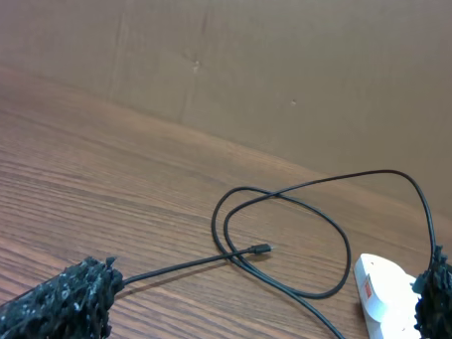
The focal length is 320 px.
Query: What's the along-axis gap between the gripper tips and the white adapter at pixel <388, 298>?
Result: 0.154 m
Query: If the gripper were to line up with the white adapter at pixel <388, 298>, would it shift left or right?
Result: right
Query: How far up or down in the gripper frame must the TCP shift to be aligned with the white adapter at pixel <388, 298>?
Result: 0.179 m down
